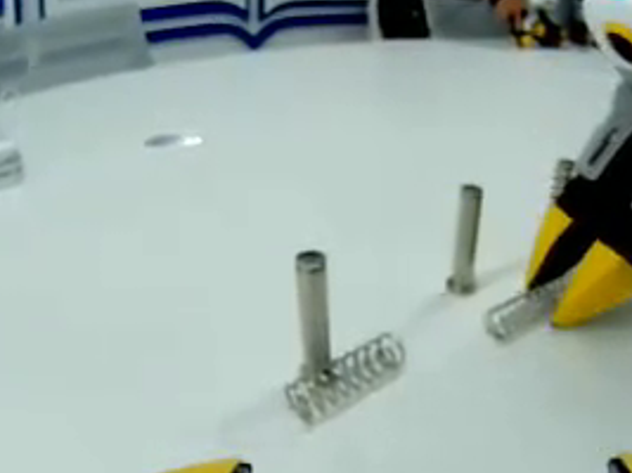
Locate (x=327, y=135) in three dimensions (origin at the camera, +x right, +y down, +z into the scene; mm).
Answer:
(11, -103, 508)

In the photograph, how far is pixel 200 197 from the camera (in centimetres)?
38.1

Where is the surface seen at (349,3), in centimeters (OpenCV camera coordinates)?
(13.2, -121.5, 242.4)

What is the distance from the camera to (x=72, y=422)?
0.19 m

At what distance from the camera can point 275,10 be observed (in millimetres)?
2255

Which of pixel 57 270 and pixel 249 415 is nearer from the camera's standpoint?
pixel 249 415

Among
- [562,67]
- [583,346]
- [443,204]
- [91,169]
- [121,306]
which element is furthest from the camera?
[562,67]

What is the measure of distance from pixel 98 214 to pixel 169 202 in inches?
2.28

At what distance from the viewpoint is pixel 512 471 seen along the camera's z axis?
0.514 ft

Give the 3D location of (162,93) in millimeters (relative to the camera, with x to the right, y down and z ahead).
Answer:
(-246, -217, 736)

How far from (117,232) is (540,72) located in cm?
88.9

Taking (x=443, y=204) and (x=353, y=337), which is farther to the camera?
(x=443, y=204)

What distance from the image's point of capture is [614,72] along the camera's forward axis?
3.347 ft

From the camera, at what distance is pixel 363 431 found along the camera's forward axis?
182 mm

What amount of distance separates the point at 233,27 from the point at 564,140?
6.621 feet

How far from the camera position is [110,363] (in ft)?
0.72

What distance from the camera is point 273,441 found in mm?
180

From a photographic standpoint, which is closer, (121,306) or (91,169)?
(121,306)

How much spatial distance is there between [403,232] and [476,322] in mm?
98

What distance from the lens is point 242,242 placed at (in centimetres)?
31.6

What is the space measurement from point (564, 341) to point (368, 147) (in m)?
0.30

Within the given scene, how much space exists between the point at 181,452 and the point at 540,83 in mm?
841

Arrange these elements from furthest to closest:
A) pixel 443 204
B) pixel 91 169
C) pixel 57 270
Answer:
pixel 91 169, pixel 443 204, pixel 57 270
